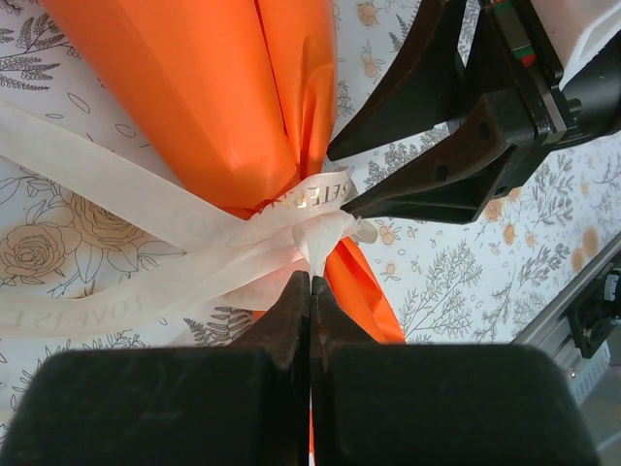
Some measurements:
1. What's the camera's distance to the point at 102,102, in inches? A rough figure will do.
8 inches
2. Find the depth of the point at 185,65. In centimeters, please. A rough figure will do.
15 centimeters
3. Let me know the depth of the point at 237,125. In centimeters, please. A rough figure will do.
17 centimeters
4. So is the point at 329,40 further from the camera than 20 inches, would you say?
nope
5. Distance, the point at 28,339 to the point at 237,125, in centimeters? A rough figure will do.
15 centimeters
